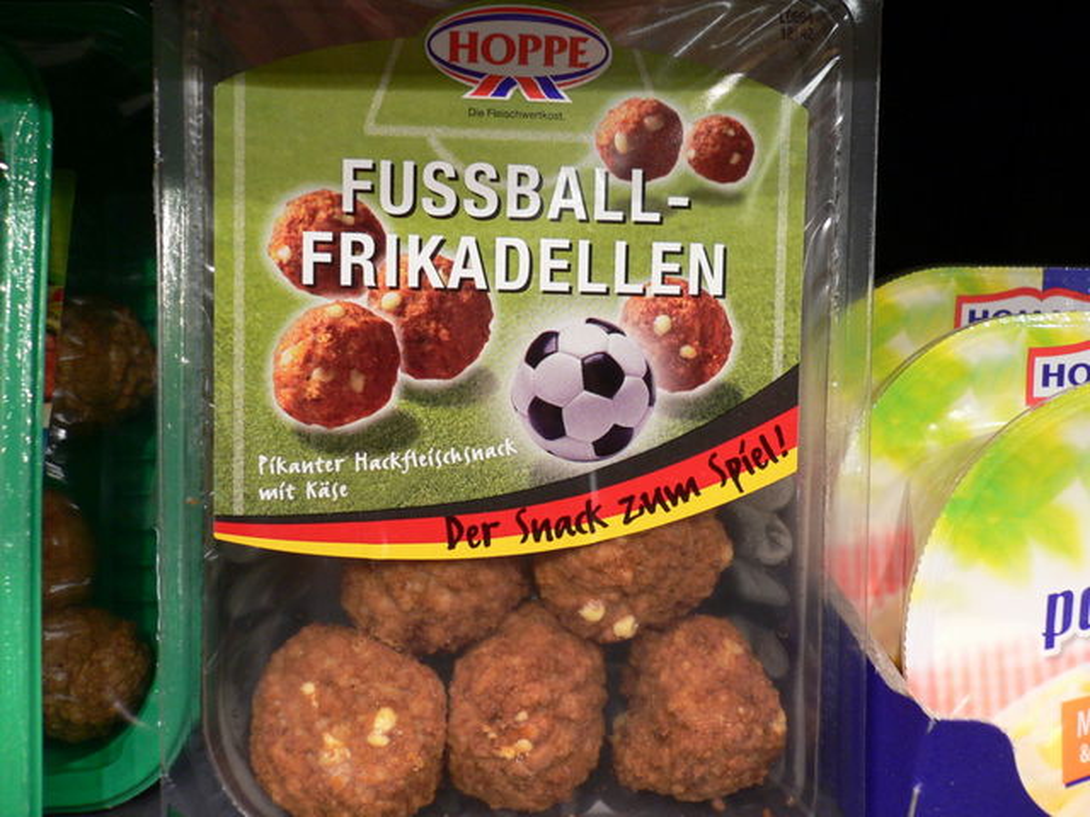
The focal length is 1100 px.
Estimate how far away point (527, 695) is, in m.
0.237
